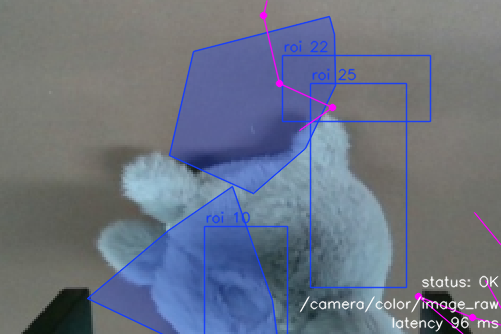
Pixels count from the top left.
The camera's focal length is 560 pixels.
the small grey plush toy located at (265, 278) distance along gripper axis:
1.9cm
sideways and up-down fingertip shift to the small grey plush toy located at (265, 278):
0.2cm to the right / 0.6cm up
